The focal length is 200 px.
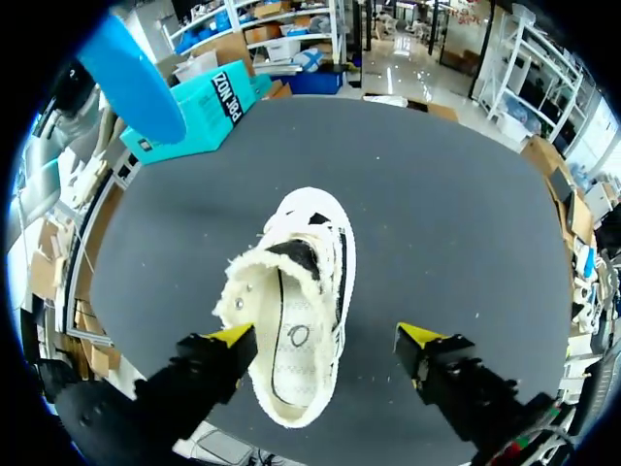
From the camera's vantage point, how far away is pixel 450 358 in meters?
0.056

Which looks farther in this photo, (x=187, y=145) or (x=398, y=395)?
(x=187, y=145)

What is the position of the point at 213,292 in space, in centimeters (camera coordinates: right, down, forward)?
(-14.9, 6.1, 24.3)

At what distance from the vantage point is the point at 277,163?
0.321 metres

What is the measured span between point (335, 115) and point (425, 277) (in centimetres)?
36.5

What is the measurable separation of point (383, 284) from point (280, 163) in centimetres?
25.1

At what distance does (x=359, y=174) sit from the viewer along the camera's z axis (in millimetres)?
296

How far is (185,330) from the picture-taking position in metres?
0.224

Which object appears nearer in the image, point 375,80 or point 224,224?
point 224,224

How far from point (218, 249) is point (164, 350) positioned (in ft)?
0.628

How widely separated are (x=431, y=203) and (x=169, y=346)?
451mm

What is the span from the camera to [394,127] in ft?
1.123

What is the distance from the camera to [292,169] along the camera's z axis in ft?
1.021

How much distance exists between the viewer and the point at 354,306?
225 millimetres

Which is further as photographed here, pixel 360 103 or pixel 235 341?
pixel 360 103

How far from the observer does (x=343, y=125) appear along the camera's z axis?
1.152 ft

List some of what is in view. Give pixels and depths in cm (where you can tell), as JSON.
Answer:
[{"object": "hanging insole", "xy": [132, 78]}, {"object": "shoebox", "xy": [199, 108], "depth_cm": 26.3}, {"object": "shoe", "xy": [290, 310]}]

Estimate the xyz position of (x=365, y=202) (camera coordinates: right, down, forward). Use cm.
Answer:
(5.8, -6.3, 27.6)
